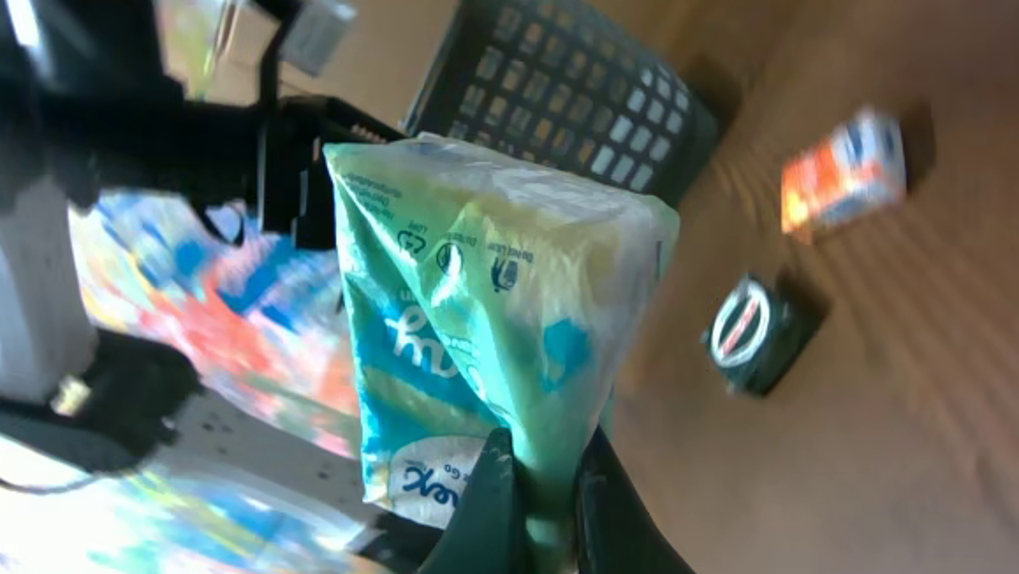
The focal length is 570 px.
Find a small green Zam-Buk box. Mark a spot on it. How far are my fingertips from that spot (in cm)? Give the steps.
Where the fingertips would meet: at (530, 472), depth ≈ 9.5 cm
Small green Zam-Buk box: at (761, 330), depth ≈ 35.8 cm
Ahead = object depth − fingertip depth = 35.8 − 9.5 = 26.3 cm
Right of the fingertips ≈ 14.4 cm
Down from the fingertips ≈ 0.7 cm
Straight-line distance = √(ahead² + right² + down²) = √(26.3² + 14.4² + 0.7²) = 30.0 cm
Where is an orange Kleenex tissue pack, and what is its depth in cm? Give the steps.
Pixel: (843, 178)
Edge pixels: (824, 142), (857, 216)
Size in pixels = √((857 − 824)² + (216 − 142)²) = 81 px
Physical size ≈ 5.0 cm
Distance from the camera = focal length × physical size ÷ size in pixels = 570 × 5.0 ÷ 81 = 35.2 cm
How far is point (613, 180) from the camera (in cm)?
56.1
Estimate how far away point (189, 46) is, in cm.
86.1
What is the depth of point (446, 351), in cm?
9.7
